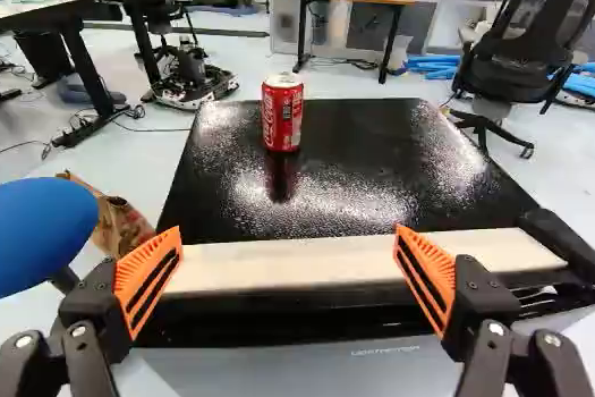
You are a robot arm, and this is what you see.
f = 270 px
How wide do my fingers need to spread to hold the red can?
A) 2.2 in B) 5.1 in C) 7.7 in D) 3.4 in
A
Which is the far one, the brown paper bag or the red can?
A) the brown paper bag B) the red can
A
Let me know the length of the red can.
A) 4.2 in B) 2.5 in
A
